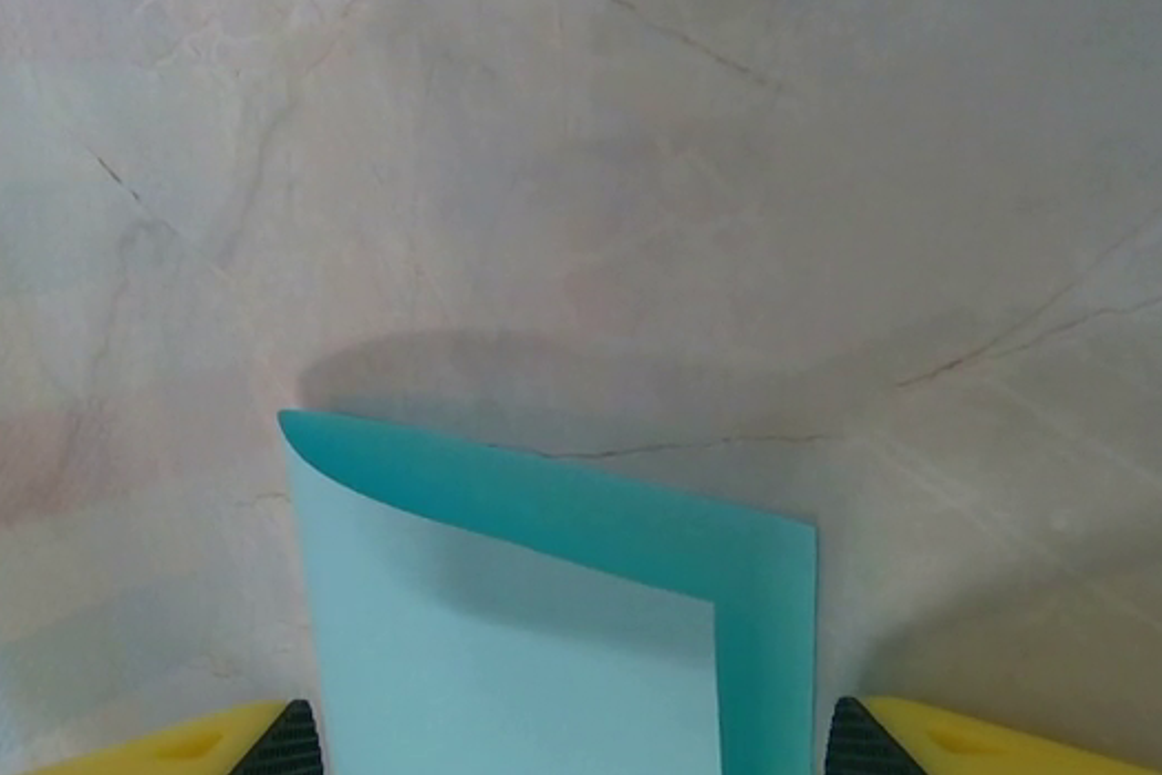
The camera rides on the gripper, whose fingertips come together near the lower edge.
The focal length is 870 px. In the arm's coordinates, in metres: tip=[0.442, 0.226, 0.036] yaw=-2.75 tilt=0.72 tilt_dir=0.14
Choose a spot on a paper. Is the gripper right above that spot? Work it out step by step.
Paper: pixel (565, 654)
Spot straight below the gripper: (681, 658)
Error right in the picture ≈ -0.019 m
Error up in the picture ≈ -0.007 m
Picture right, in the arm's axes = (cos(yaw), sin(yaw)) = (cos(-2.75), sin(-2.75)) = (-0.924, -0.382)
Picture up, in the arm's axes = (-sin(yaw), cos(yaw)) = (0.382, -0.924)
Move = error right × picture right + error up × picture up = -0.019 × (-0.924, -0.382) + (-0.007) × (0.382, -0.924) = (0.015, 0.014) m
Goal = tip + move = (0.442, 0.226) + (0.015, 0.014) = (0.457, 0.240) m
Length of the move = √(0.015² + 0.014²) = 0.021 m
Lined up (within 0.02 m)? 0.021 ≥ 0.02, so no
